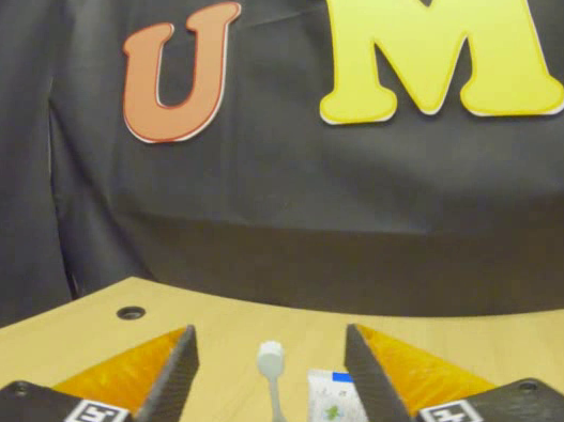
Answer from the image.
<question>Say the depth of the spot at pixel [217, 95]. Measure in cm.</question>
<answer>About 57.0 centimeters from the camera.</answer>
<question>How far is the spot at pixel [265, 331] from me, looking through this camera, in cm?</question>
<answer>51.0 centimeters from the camera.</answer>
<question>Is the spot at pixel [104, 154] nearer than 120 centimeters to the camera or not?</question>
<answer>Yes</answer>
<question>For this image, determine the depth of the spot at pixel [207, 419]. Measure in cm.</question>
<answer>It's about 29.2 centimeters away.</answer>
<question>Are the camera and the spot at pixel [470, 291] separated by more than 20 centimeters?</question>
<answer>Yes</answer>
